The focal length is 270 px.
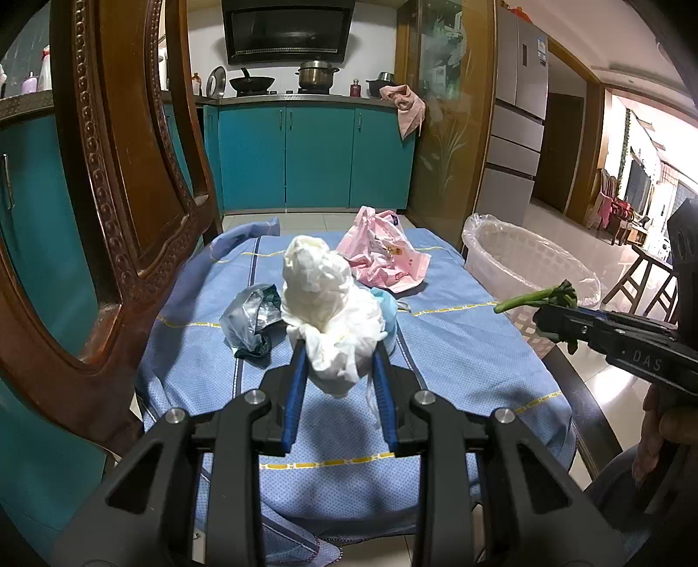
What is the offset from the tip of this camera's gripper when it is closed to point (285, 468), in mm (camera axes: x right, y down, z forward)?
(-37, 101, 27)

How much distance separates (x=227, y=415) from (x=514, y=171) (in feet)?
7.265

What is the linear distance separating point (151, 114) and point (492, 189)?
2043 mm

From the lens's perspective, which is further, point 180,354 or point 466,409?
point 180,354

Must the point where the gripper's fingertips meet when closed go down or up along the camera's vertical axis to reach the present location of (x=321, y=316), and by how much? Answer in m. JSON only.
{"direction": "up", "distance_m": 0.019}

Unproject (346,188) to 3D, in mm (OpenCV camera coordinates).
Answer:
(57, -615, 1720)

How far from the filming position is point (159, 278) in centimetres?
21.0

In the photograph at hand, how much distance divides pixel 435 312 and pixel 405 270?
68 millimetres

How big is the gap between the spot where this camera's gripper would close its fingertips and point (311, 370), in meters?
0.023

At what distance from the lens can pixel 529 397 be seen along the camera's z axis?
19.0 cm

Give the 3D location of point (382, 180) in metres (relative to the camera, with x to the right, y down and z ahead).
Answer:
(0.304, -0.678, 1.718)

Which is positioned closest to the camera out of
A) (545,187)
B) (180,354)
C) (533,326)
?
(180,354)

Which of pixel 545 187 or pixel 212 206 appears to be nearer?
pixel 212 206

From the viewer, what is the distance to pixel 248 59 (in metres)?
1.417

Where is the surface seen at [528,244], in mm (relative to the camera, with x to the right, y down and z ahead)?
(411, -77, 469)

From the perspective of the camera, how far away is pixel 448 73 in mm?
1095

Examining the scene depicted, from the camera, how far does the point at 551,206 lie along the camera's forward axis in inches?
123.00

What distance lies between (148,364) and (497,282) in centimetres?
42.2

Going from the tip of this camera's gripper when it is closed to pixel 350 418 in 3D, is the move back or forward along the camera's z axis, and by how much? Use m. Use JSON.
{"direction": "forward", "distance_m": 0.068}

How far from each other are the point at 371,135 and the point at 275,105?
0.628 m

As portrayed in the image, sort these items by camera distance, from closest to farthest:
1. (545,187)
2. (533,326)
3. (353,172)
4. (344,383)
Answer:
(344,383), (533,326), (353,172), (545,187)

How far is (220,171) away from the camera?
59.05 inches

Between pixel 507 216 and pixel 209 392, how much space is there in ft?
7.460

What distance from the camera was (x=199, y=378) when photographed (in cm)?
21.3

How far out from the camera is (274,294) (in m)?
0.270

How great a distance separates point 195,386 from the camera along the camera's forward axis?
204 mm

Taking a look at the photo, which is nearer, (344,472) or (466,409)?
(344,472)
